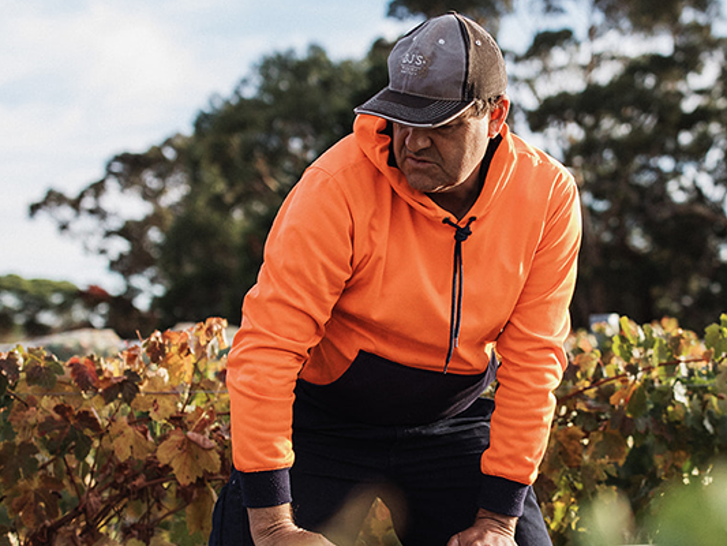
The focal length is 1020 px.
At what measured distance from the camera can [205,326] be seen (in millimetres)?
3479

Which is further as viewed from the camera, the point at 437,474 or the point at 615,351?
the point at 615,351

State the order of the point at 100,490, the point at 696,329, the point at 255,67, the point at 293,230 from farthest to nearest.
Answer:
the point at 255,67 > the point at 696,329 > the point at 100,490 > the point at 293,230

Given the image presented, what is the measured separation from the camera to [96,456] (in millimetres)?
3100

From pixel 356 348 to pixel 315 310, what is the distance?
191mm

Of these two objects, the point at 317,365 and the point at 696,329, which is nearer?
the point at 317,365

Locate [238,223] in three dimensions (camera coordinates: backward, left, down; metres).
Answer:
(-28.55, 3.39, -1.37)

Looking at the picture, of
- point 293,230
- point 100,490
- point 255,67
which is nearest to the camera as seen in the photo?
point 293,230

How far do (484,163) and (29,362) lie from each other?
1.64 meters

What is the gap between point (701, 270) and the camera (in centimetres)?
2289

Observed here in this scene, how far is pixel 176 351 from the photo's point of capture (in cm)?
316

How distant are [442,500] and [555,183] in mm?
749

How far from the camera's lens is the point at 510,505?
212 centimetres

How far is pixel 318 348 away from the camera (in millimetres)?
2249

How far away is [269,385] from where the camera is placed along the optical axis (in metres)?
1.98

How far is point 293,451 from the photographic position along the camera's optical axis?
2.25 metres

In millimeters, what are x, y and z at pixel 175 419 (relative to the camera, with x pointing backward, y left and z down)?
(-2936, 518, 408)

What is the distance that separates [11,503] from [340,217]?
1.58 m

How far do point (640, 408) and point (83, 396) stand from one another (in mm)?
1679

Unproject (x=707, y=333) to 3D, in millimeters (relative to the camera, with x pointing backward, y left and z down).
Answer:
(-3307, -1147, 205)

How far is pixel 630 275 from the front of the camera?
2274 cm

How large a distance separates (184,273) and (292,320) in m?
27.8

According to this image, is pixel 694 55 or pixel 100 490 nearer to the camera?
pixel 100 490
